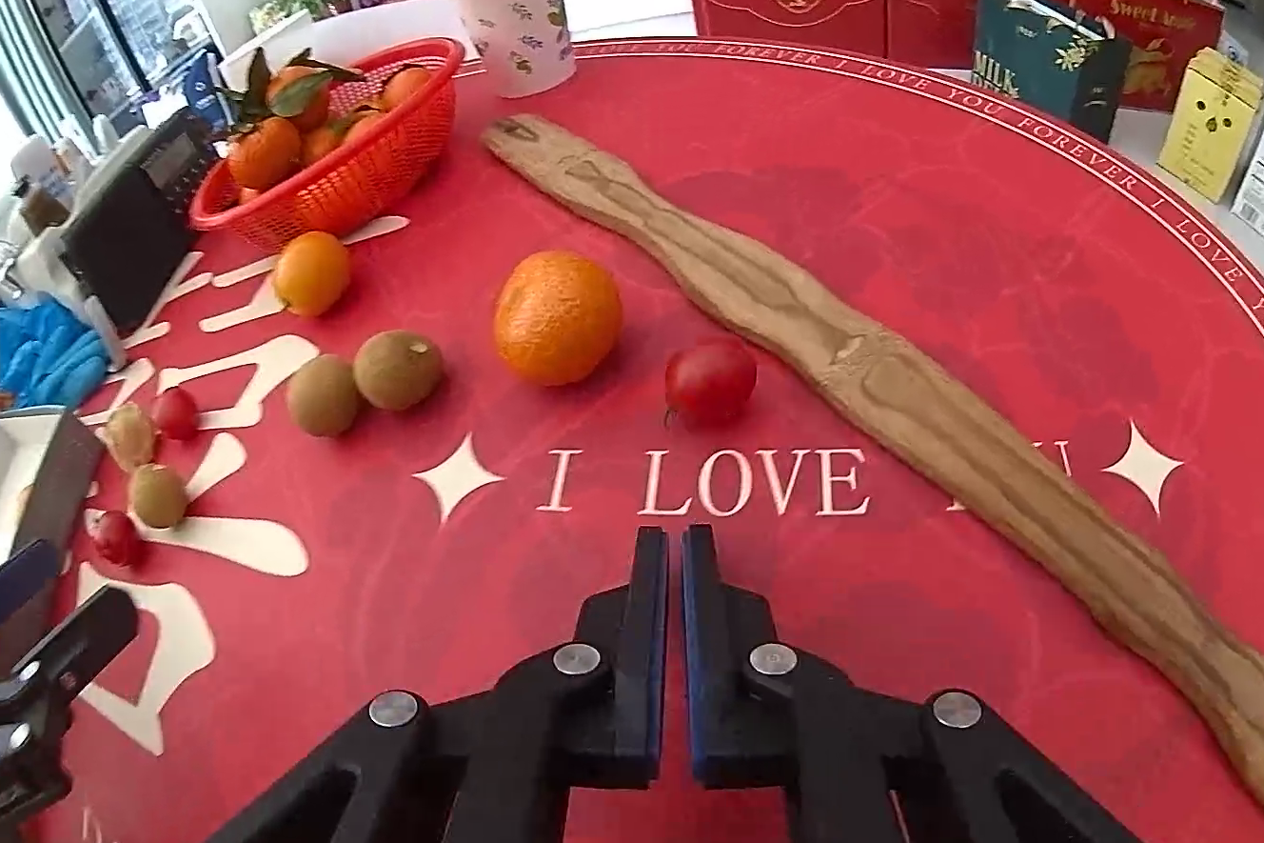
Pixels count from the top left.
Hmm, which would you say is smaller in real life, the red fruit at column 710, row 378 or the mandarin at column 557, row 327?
The red fruit.
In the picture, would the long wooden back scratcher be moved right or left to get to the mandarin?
Left.
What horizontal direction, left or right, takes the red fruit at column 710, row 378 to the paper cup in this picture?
Left.
